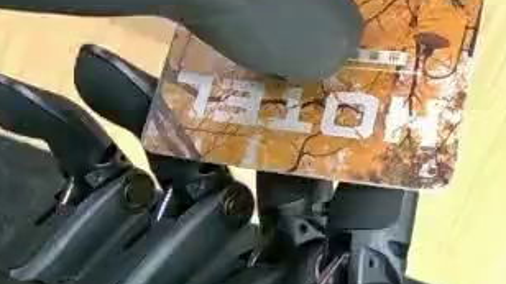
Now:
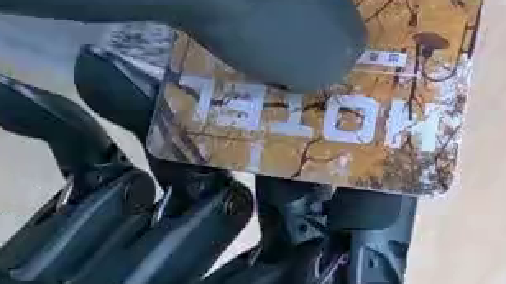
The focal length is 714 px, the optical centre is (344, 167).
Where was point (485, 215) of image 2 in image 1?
[503, 183]
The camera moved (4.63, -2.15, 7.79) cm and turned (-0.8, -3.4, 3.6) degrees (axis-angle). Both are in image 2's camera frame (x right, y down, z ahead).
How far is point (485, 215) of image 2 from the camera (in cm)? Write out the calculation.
In image 1: (503, 183)
Lens distortion: small
Corrected for the turn = (503, 183) rotated by (0.8, 3.4, -3.6) degrees = (548, 162)
Shift in x = 548 - 485 = 63 px
Pixels from centre = 548 - 344 = 204 px
Depth = (focal length * move right - pixels from centre * move ahead) / shift = (714 * 4.63 - 204 * 7.79) / 63 = (3305.82 - 1589.16) / 63 = 1716.66 / 63 = 27.2 cm
